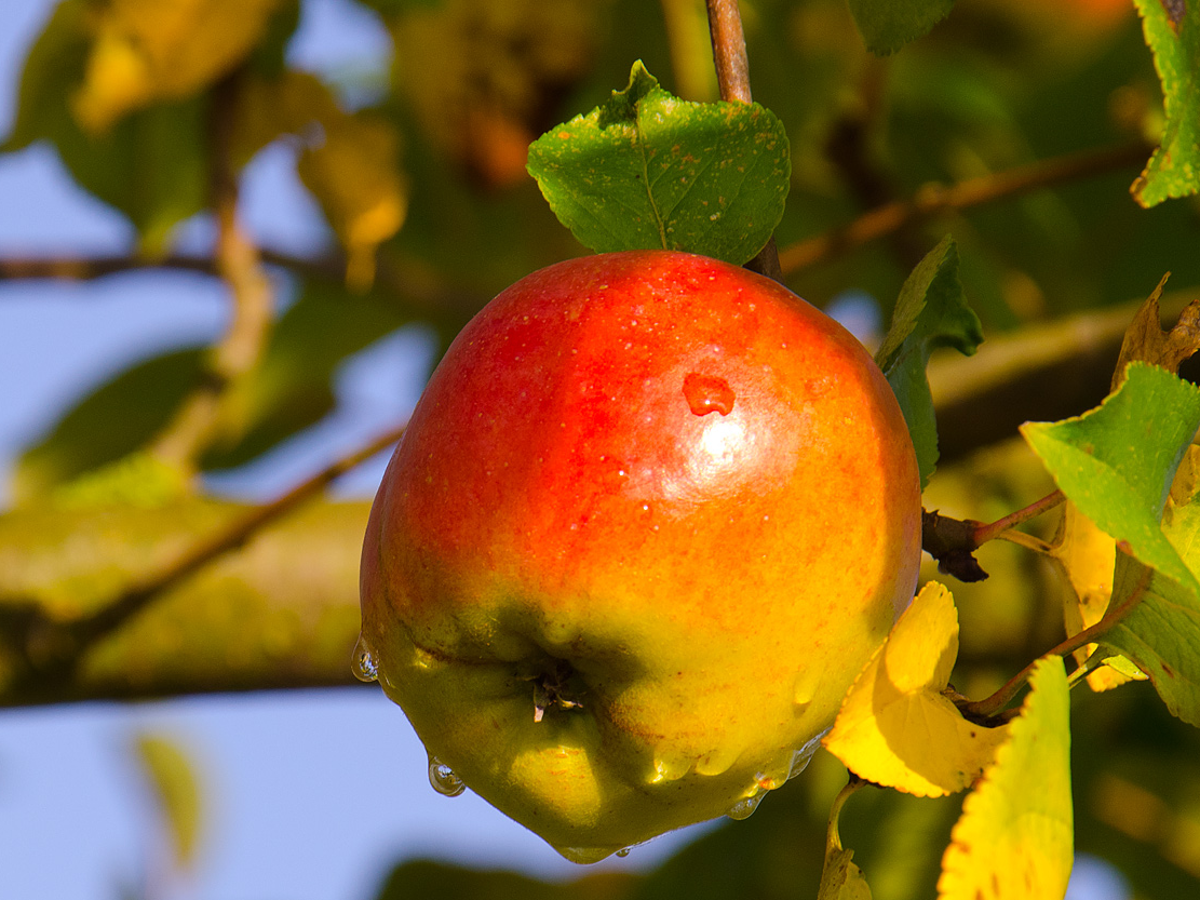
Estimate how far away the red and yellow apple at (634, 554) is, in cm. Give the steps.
Edge pixels: (626, 250), (626, 849)
Physical span ≈ 7.5 cm
Span in pixels = 849 - 250 = 599 px
Focal length ≈ 8330 px
Depth = focal length · physical span / span in pixels = 8330 · 7.5 / 599 = 104.3 cm
